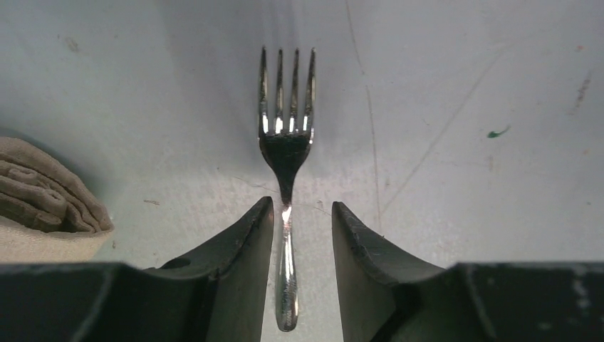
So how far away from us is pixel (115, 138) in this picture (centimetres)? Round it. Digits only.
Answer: 14
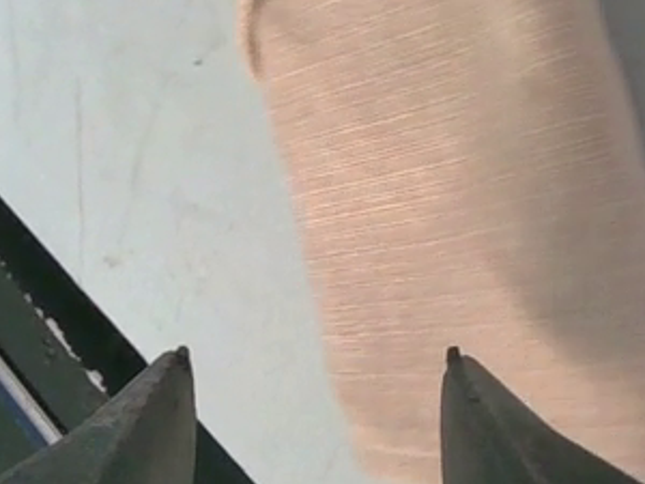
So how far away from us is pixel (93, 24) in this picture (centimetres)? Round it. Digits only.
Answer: 29
